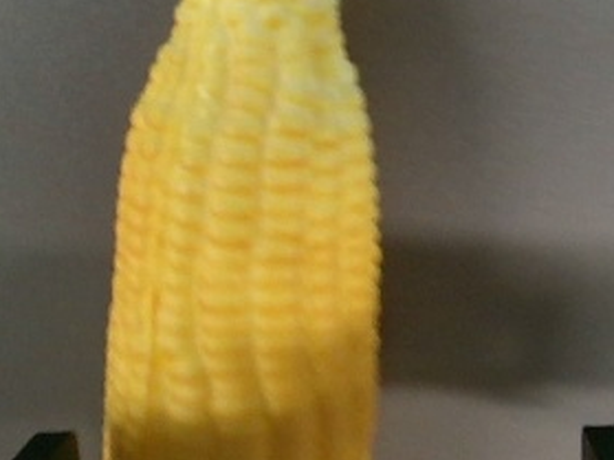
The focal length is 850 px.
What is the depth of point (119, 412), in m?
0.134
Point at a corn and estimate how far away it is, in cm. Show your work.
Pixel: (245, 285)
Endpoints: (116, 255), (377, 259)
Size in the image = √((377 − 116)² + (259 − 255)²) = 261 px
True size ≈ 4.1 cm
Depth = focal length × true size ÷ size in the image = 850 × 4.1 ÷ 261 = 13.4 cm
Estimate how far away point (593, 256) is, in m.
0.167
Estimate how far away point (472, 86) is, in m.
0.156
